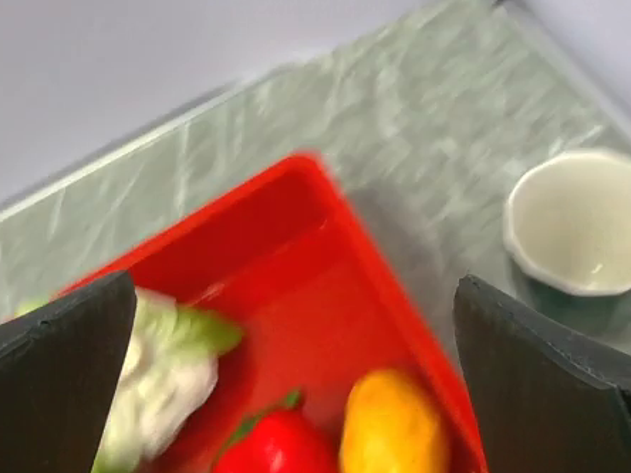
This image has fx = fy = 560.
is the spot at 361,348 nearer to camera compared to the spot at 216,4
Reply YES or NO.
YES.
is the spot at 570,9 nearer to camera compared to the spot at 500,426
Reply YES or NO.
NO.
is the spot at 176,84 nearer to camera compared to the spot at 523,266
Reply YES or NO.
NO.
